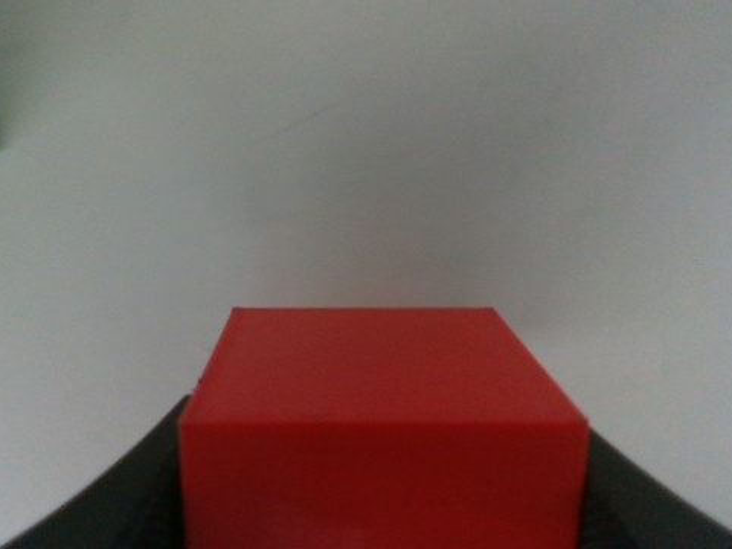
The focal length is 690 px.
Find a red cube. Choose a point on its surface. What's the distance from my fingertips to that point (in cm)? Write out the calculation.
Where the fingertips would meet: pixel (366, 456), depth ≈ 11.9 cm
Red cube: pixel (383, 432), depth ≈ 8.6 cm
Ahead = object depth - fingertip depth = 8.6 - 11.9 = -3.3 cm
Right of the fingertips ≈ 0.0 cm
Down from the fingertips ≈ -1.2 cm
Total distance = sqrt(ahead^2 + right^2 + down^2) = sqrt((-3.3)^2 + 0.0^2 + (-1.2)^2) = 3.5 cm
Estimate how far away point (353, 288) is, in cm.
17.0
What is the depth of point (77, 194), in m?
0.158
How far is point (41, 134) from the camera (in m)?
0.154
